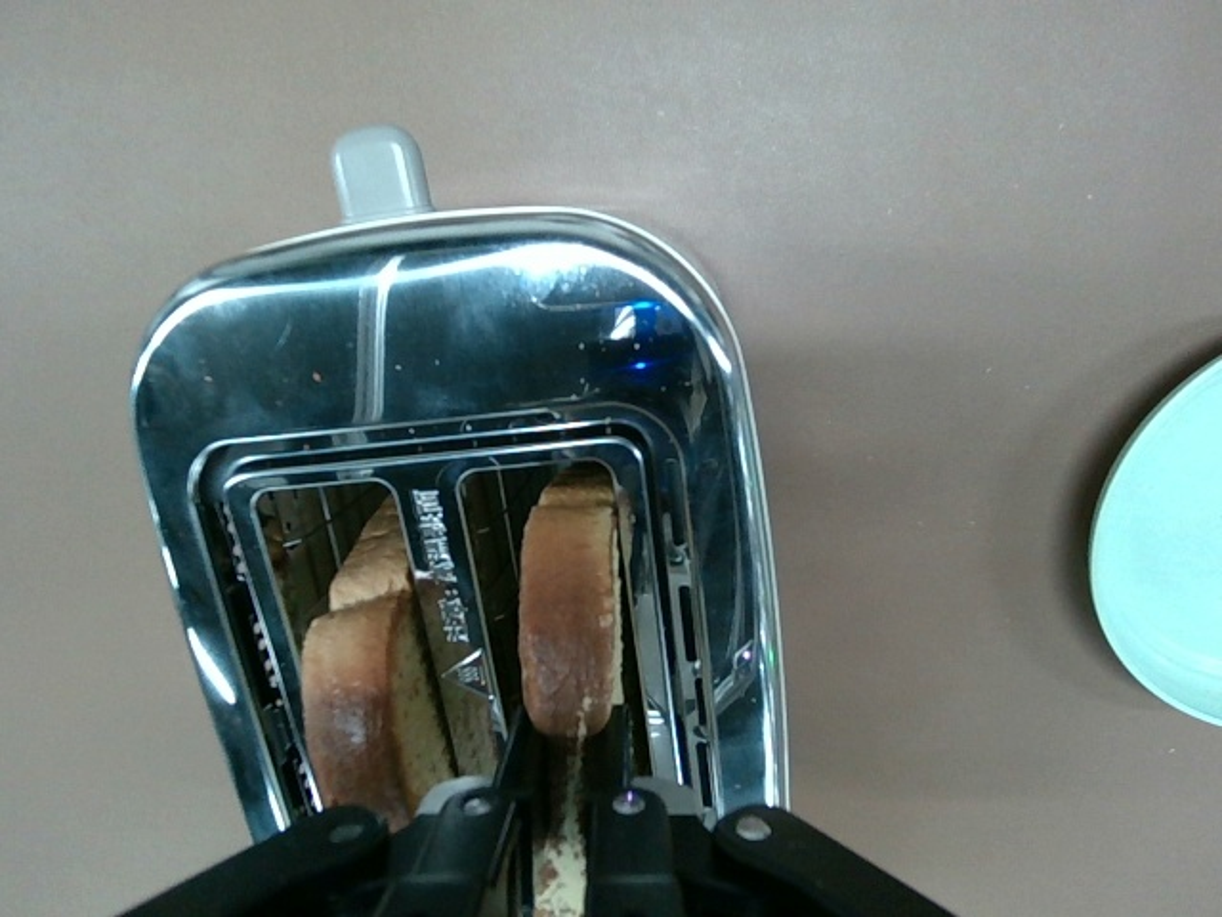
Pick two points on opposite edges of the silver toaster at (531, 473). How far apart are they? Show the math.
Physical size ≈ 14.8 cm
Edges: (154, 511), (756, 451)
Size in the image = √((756 - 154)² + (511 - 451)²) = 605 px
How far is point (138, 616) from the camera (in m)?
0.411
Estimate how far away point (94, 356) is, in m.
0.367
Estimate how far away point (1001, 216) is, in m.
0.310
